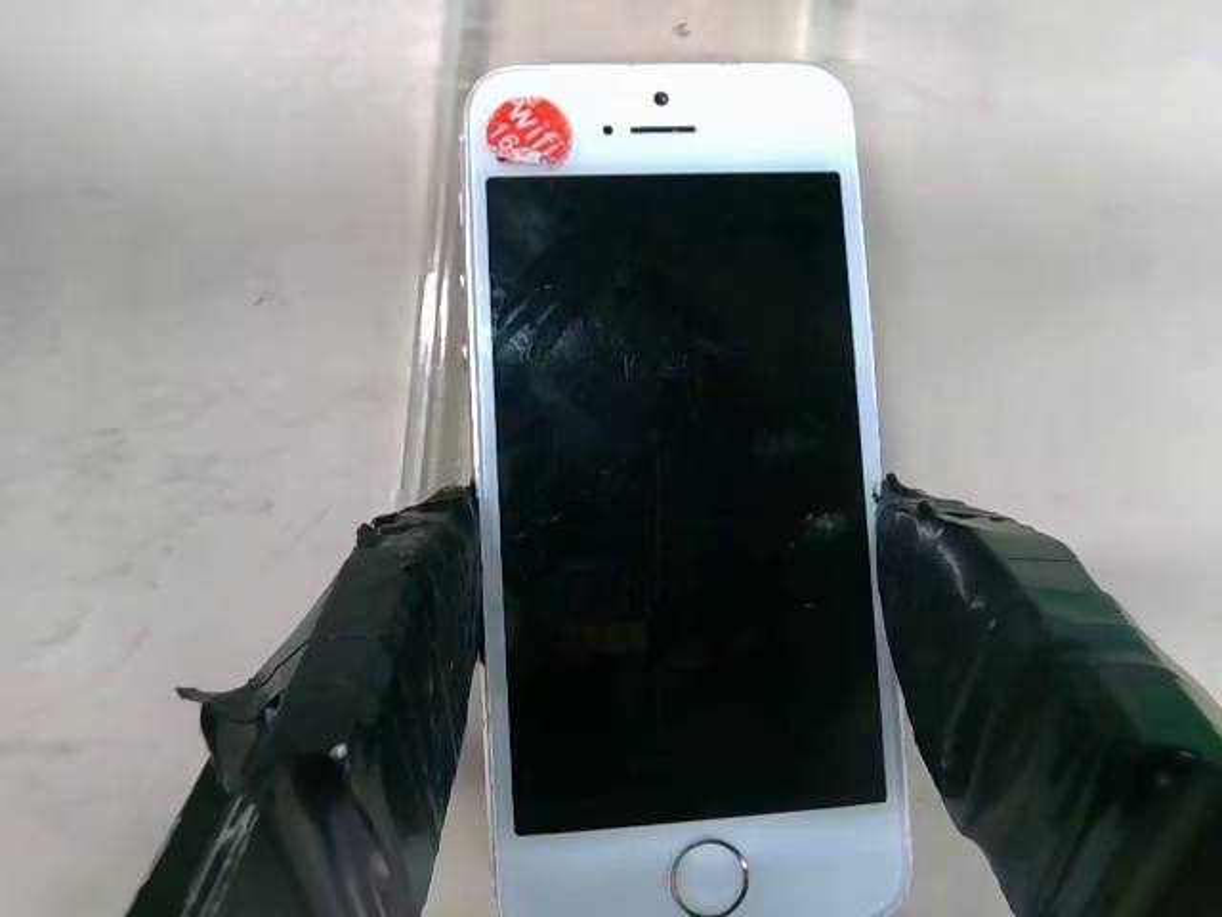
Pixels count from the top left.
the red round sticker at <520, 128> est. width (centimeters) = 1.1
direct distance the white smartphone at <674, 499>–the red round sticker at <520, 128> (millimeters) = 54
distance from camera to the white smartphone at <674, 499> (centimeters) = 9.8
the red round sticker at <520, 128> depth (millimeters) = 101
